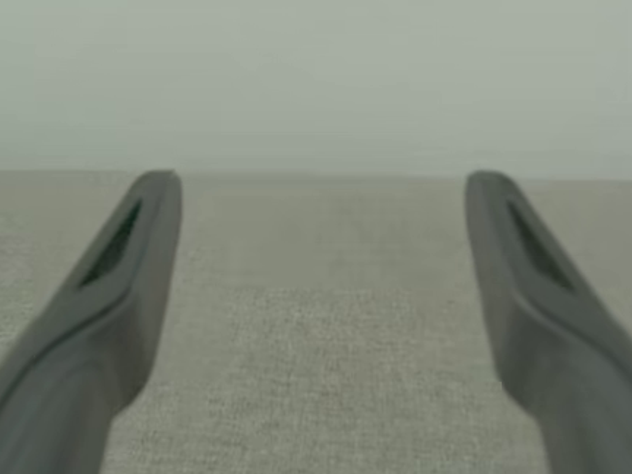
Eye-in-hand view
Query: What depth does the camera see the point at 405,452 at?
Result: 27.9 cm.
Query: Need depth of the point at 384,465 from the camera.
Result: 27.4 cm.
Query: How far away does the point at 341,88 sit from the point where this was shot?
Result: 63.9 cm.
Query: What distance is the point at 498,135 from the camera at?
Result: 64.3 cm.
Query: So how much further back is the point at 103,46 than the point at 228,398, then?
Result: 34.3 cm.
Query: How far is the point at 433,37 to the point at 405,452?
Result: 41.7 cm.
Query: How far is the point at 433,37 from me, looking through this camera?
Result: 60.5 cm.
